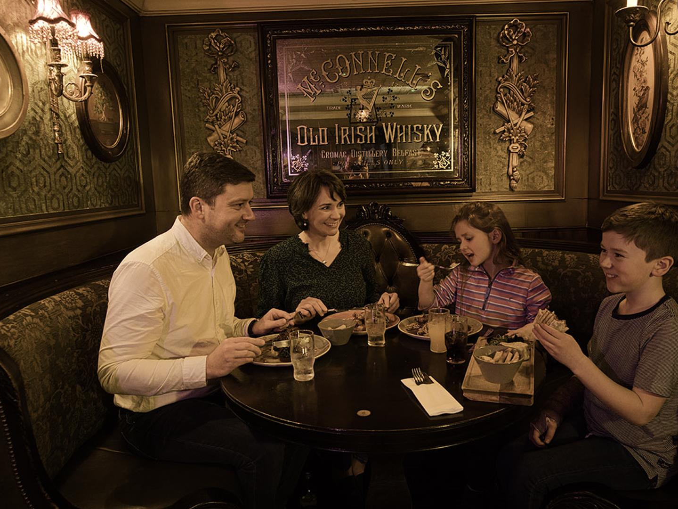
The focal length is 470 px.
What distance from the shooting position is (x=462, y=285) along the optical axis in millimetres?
2341

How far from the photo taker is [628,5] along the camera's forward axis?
2266 mm

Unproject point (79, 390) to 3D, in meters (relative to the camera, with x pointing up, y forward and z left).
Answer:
(-0.53, 1.88, 1.01)

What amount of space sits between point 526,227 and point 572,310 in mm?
1027

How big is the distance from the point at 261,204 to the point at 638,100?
2.68 m

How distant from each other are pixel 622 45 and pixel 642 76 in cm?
40

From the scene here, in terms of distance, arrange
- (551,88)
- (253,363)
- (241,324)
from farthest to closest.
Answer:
(551,88)
(241,324)
(253,363)

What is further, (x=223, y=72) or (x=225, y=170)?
(x=223, y=72)

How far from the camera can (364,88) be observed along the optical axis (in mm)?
3561

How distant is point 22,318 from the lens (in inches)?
65.1

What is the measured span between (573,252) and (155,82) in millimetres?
3249

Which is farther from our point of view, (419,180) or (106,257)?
(419,180)

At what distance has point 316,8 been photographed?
11.5 ft

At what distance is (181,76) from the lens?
366cm

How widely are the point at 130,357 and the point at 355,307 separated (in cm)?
118

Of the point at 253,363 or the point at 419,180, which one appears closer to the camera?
the point at 253,363

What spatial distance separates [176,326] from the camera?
6.03 ft

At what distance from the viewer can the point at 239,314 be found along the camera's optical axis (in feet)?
10.4

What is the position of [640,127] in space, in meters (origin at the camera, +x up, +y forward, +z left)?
(0.77, 2.76, -1.84)

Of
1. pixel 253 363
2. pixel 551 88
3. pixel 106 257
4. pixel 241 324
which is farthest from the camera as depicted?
pixel 551 88

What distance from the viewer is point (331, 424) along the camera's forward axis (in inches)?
49.6

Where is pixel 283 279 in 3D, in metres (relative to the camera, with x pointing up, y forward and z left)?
(-0.13, 2.53, 0.30)

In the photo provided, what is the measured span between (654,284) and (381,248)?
6.55 feet
